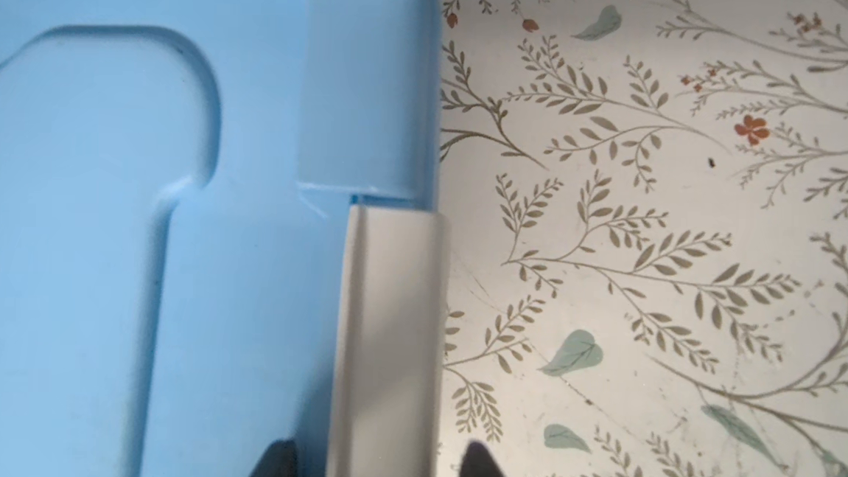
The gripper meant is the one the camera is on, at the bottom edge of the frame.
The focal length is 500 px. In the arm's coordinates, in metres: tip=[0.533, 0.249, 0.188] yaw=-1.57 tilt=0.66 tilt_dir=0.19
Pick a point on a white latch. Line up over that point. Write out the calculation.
White latch: pixel (379, 329)
Spot straight below the gripper: (373, 469)
Error right in the image ≈ 0.002 m
Error up in the image ≈ 0.025 m
Image right, in the arm's axes = (cos(yaw), sin(yaw)) = (cos(-1.57), sin(-1.57)) = (0.001, -1.000)
Image up, in the arm's axes = (-sin(yaw), cos(yaw)) = (1.000, 0.001)
Move = error right × image right + error up × image up = 0.002 × (0.001, -1.000) + 0.025 × (1.000, 0.001) = (0.025, -0.002) m
New position = tip + move = (0.533, 0.249) + (0.025, -0.002) = (0.558, 0.247) m
Length of the move = √(0.025² + (-0.002)²) = 0.025 m
Already lined up (within 0.02 m)? 0.025 ≥ 0.02, so no
